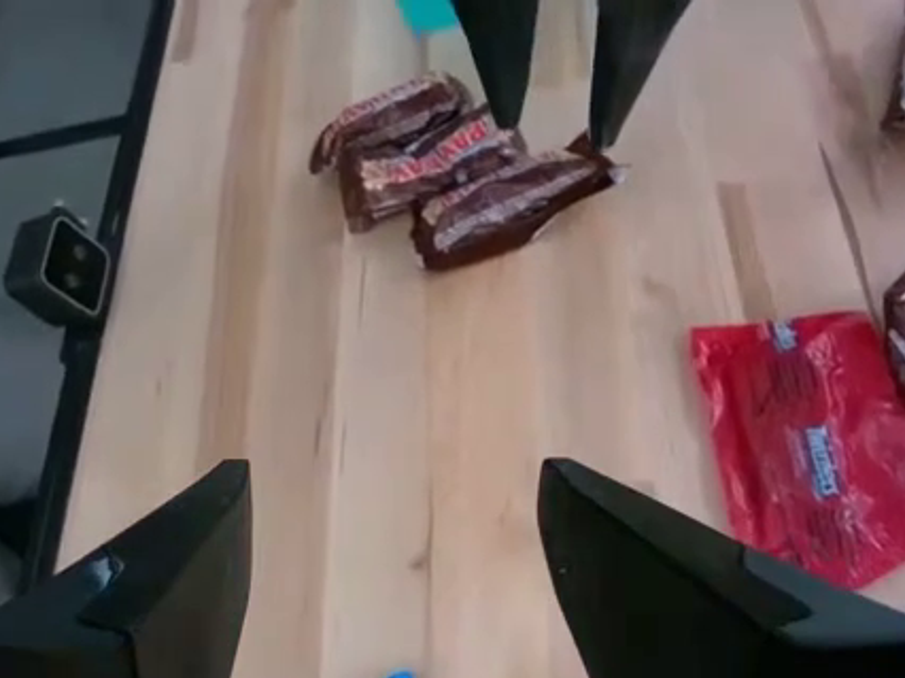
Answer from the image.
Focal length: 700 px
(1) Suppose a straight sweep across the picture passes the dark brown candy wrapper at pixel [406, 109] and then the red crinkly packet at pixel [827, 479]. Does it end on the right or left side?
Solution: right
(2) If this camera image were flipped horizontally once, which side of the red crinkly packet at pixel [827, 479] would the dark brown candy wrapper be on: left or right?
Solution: right
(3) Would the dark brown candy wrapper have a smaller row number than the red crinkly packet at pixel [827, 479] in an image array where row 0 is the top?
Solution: yes
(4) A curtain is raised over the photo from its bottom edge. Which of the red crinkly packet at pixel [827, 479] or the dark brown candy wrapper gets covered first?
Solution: the red crinkly packet
